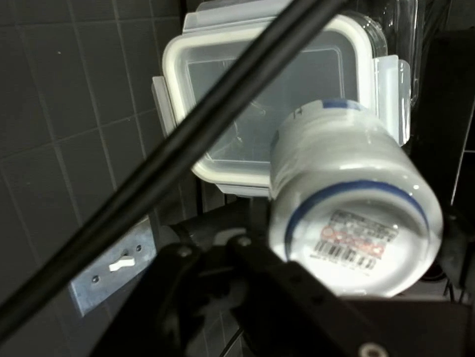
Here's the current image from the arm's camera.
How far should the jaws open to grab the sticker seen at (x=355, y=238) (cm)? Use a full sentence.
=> The sticker seen at (x=355, y=238) has a width of 2.7 cm.
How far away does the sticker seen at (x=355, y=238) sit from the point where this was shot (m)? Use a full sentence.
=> From where the picture was taken, the sticker seen at (x=355, y=238) is about 0.142 m away.
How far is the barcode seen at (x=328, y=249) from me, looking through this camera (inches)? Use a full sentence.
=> The estimated depth of the barcode seen at (x=328, y=249) from the camera is 5.7 in.
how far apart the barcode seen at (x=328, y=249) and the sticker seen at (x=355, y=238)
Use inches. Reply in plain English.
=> Straight-line distance, the barcode seen at (x=328, y=249) to the sticker seen at (x=355, y=238): 0.4 in.
